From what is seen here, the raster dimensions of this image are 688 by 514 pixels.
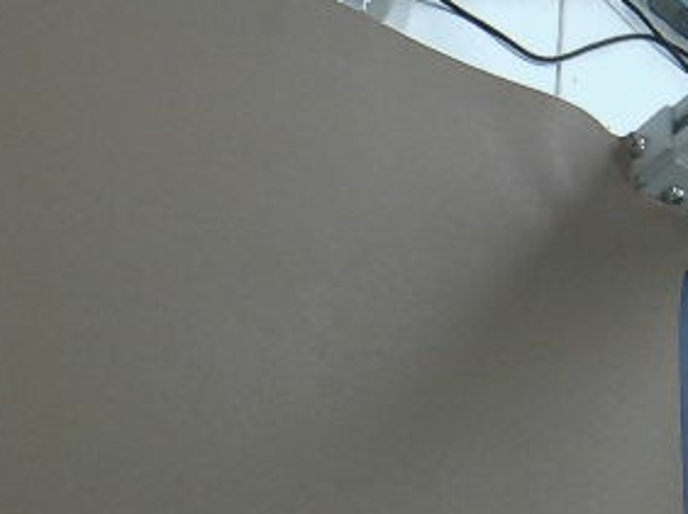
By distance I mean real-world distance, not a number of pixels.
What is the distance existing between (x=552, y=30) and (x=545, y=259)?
0.32m

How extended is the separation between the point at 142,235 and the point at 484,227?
144 millimetres

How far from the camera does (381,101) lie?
46.4 centimetres

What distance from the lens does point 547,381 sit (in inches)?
16.80

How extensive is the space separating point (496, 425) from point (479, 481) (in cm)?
2.5

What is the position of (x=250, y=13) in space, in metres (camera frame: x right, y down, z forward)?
(-0.037, -0.095, 0.454)

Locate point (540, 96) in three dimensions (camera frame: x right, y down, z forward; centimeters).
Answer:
(8.2, -6.8, 50.8)

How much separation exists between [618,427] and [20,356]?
0.22m

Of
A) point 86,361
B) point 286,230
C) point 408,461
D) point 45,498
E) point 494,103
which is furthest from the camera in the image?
point 494,103

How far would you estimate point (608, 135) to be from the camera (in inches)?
20.31

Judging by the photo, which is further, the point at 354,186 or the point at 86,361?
the point at 354,186

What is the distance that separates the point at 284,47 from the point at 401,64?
0.05 m

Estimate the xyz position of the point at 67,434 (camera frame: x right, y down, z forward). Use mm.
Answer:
(-80, 52, 321)

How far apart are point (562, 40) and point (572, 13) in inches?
1.24

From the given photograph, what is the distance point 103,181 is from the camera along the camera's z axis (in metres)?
0.38

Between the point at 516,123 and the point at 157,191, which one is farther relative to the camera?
the point at 516,123

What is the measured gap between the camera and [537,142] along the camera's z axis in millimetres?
496

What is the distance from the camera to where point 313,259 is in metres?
0.40

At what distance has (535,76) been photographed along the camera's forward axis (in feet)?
2.33

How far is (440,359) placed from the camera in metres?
0.41

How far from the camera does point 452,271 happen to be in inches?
17.06

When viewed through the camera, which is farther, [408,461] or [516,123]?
[516,123]

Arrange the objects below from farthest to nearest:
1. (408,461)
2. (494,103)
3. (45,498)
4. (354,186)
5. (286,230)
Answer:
(494,103), (354,186), (286,230), (408,461), (45,498)
